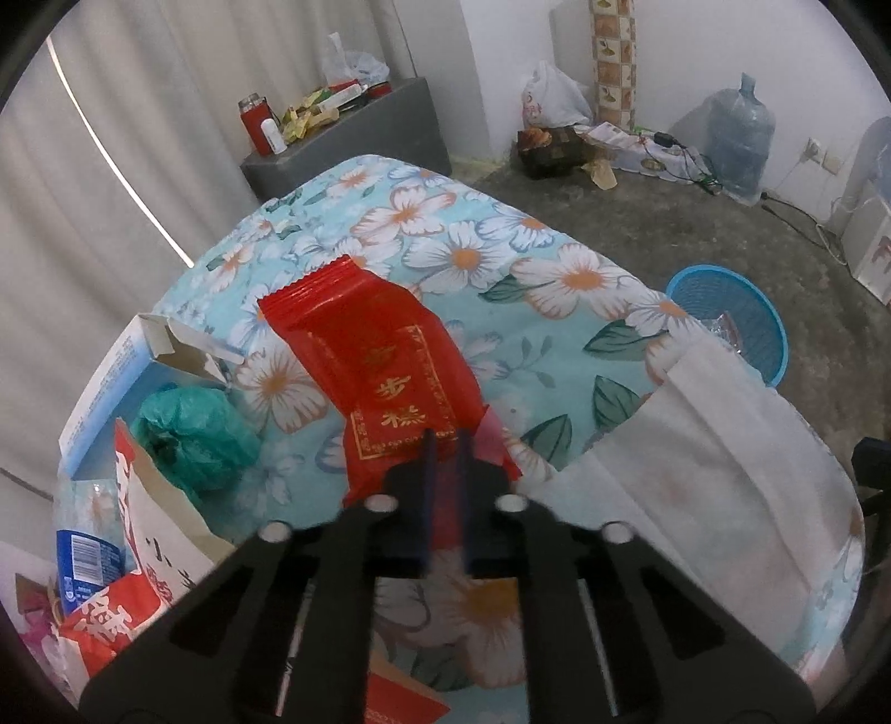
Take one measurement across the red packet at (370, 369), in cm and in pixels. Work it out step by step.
True span: about 5.5 cm
Edge pixels: (323, 390), (448, 335)
Apparent span = sqrt((448 - 323)^2 + (390 - 335)^2) = 137 px
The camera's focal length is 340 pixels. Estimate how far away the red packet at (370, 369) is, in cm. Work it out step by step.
Distance from the camera = focal length * true span / apparent span = 340 * 5.5 / 137 = 13.6 cm
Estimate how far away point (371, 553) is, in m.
0.06
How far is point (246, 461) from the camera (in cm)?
15.2
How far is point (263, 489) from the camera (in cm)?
14.5
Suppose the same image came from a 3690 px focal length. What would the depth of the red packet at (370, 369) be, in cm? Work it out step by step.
Distance from the camera = focal length * true span / apparent span = 3690 * 5.5 / 137 = 148.1 cm
